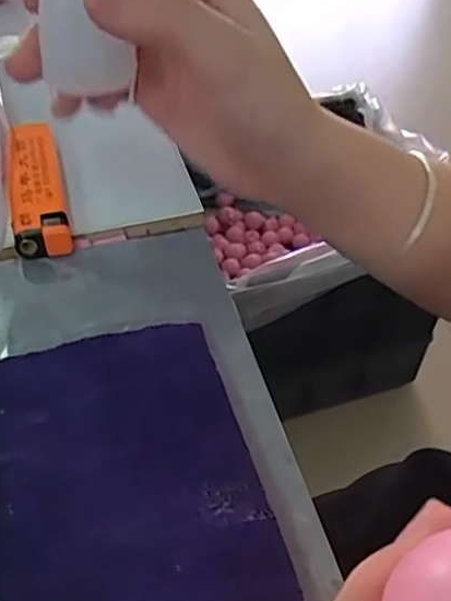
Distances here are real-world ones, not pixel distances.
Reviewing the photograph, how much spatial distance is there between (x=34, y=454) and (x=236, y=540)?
72mm

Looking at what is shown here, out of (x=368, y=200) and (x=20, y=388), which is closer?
(x=20, y=388)

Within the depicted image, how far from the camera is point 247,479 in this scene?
19.9cm

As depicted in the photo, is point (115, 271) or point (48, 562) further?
point (115, 271)

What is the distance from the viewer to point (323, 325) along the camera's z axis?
1058mm

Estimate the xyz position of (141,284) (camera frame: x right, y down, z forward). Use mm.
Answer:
(-35, -5, 275)

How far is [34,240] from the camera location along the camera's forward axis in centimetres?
27.3

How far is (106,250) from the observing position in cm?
29.1

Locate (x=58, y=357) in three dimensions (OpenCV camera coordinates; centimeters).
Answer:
(-6.1, 2.2, 23.5)

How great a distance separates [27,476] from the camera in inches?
7.79

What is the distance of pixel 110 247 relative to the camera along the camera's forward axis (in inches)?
11.50

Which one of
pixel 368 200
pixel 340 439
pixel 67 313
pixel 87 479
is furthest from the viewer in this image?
pixel 340 439

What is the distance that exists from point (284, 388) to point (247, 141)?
84.9cm

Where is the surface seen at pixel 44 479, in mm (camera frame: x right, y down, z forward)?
(-58, 57, 198)

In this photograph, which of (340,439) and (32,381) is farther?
(340,439)

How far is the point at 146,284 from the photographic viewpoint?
27.6 cm

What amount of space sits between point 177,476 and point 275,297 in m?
0.696

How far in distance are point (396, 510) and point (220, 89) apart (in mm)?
265

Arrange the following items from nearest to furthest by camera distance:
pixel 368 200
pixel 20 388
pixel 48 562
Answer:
pixel 48 562 → pixel 20 388 → pixel 368 200

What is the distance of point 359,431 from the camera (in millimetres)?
1167

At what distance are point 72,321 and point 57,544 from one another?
9.8 cm

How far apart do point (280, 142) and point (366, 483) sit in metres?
0.246

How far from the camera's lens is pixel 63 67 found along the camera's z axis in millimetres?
264
